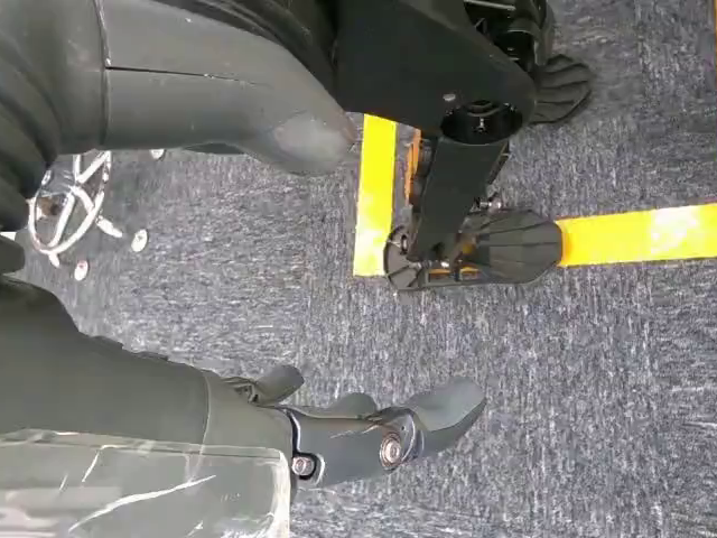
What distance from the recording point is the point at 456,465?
24.32 inches

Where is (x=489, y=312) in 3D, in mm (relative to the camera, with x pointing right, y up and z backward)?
(173, -57, -643)

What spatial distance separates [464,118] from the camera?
0.305 metres

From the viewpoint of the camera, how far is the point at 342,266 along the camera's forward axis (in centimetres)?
77.7

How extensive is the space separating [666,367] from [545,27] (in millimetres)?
431

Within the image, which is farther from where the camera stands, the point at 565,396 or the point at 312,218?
the point at 312,218

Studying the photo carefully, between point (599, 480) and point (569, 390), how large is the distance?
10.1 centimetres

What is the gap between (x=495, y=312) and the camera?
25.15 inches

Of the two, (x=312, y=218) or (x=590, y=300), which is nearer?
(x=590, y=300)

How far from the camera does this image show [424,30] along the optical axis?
21.6 cm

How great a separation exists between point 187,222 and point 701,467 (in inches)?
35.56

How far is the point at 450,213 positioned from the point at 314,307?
0.381 metres

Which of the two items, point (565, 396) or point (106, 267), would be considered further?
point (106, 267)

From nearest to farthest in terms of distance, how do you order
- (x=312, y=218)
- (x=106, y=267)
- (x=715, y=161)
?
(x=715, y=161) → (x=312, y=218) → (x=106, y=267)

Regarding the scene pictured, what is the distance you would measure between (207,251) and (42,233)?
1.841ft

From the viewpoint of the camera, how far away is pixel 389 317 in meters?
0.715

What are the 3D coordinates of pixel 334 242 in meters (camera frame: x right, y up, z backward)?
(-0.040, 0.043, -0.796)

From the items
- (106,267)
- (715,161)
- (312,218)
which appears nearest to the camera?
(715,161)

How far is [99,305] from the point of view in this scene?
1055mm

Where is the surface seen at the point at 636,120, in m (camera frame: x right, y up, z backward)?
(0.348, 0.186, -0.605)

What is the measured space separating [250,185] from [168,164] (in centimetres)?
25.3

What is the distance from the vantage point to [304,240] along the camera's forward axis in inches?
32.56

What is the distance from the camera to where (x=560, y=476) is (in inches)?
22.00
